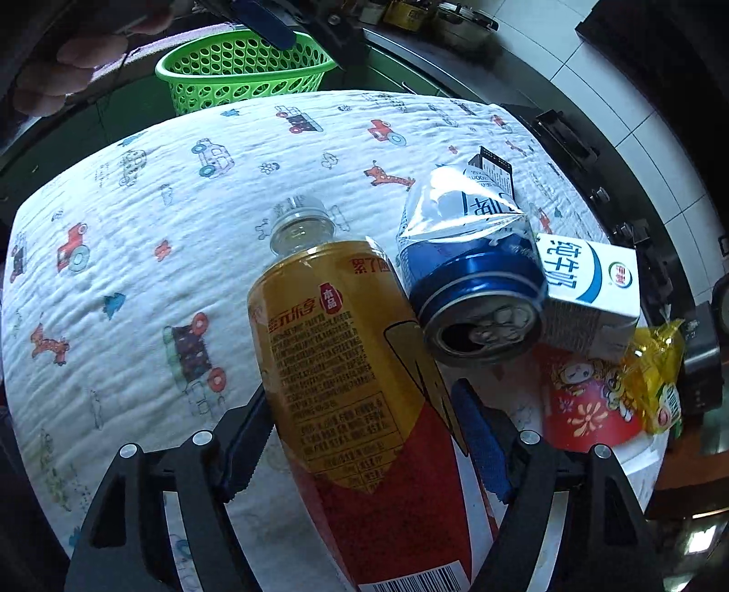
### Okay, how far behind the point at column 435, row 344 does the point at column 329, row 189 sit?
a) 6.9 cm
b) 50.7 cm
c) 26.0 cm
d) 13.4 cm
a

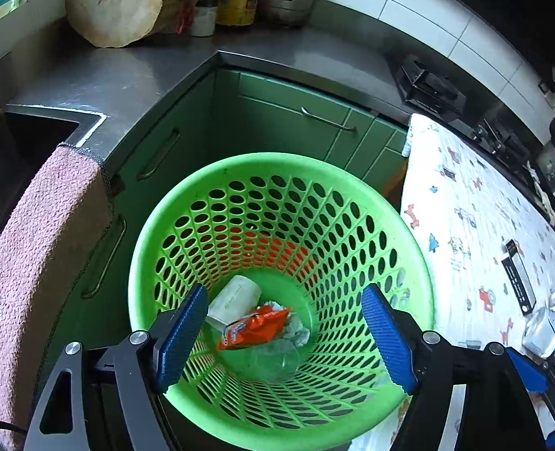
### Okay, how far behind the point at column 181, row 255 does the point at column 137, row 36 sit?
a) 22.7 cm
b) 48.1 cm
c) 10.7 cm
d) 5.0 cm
c

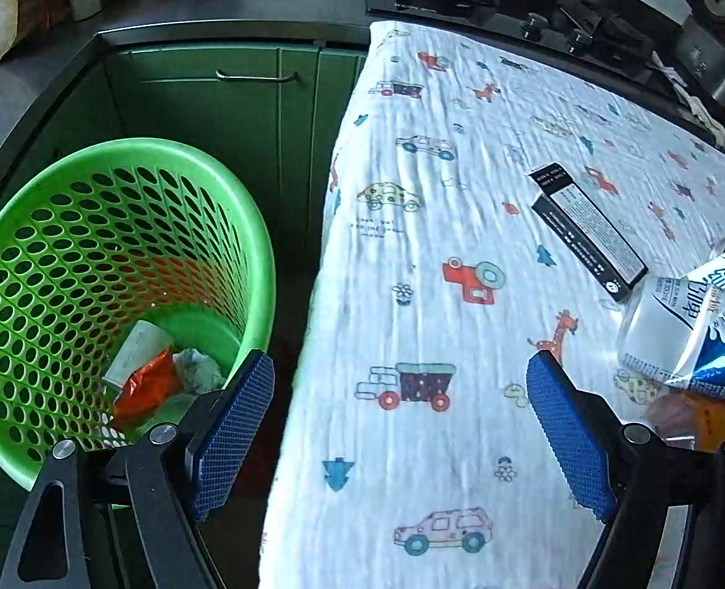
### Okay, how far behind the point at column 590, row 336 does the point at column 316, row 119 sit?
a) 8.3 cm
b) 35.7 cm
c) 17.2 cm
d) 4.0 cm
b

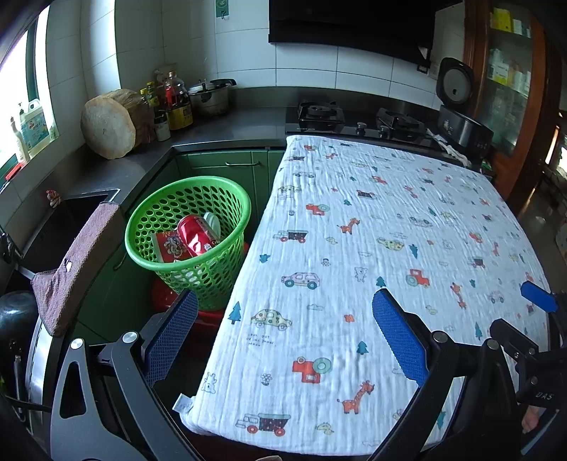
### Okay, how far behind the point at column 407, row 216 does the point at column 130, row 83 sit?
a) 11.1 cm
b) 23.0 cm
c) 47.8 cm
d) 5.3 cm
b

